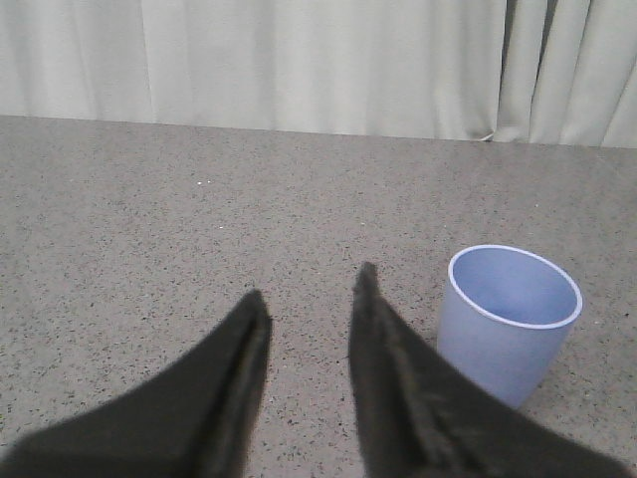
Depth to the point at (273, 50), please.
0.70 m
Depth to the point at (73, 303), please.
0.41 m
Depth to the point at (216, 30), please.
0.67 m
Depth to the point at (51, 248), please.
0.48 m
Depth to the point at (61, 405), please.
0.33 m
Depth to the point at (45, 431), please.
0.06 m
